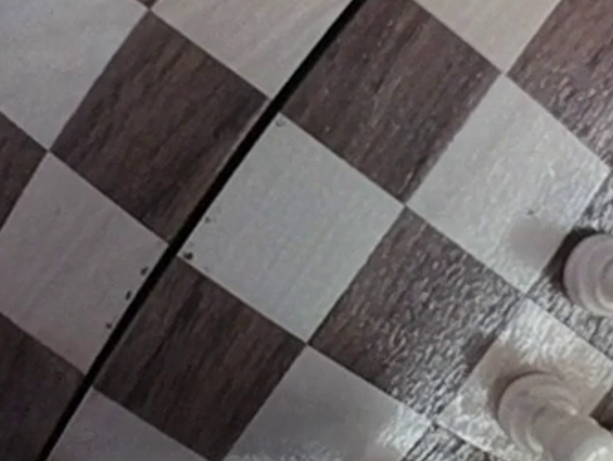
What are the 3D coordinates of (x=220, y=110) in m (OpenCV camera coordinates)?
(-0.015, -0.020, 0.106)

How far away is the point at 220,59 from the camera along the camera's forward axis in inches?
4.13

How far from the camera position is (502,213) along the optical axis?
111mm

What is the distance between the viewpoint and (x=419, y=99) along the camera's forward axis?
107 mm

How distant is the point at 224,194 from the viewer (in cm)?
10.8

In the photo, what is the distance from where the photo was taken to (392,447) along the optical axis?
116 millimetres

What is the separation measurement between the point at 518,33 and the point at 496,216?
0.035 meters

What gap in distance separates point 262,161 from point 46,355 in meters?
0.055

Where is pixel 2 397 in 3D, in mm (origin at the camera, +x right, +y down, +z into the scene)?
(-61, 32, 111)

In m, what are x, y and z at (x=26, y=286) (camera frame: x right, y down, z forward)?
(-0.052, 0.010, 0.109)

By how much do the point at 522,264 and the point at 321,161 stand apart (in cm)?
4.2

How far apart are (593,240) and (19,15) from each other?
0.380ft

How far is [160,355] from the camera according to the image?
111mm

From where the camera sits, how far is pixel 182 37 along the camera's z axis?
0.342 ft

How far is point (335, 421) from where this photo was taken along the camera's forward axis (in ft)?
0.377

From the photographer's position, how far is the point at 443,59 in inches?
4.19

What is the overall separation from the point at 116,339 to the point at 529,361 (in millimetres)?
79
